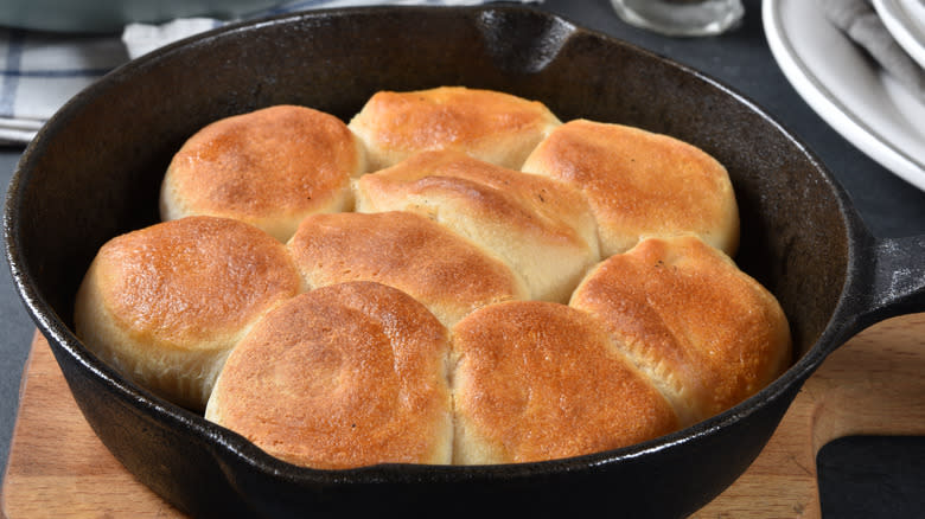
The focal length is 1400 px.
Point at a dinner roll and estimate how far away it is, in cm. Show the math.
Position in the image: (340, 382)
Edge pixels: (217, 384), (445, 377)
Size in the image = √((445 - 217)² + (384 - 377)²) = 228 px
Physical size ≈ 6.5 cm
Distance = focal length · physical size / size in the image = 1400 · 6.5 / 228 = 39.9 cm
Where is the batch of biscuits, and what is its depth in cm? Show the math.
Position in the image: (437, 282)
Edge pixels: (87, 276), (774, 300)
Size in the image = √((774 - 87)² + (300 - 276)²) = 687 px
Physical size ≈ 21.7 cm
Distance = focal length · physical size / size in the image = 1400 · 21.7 / 687 = 44.2 cm
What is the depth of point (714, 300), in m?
0.45
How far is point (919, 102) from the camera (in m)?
0.58
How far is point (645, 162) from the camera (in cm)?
49.8
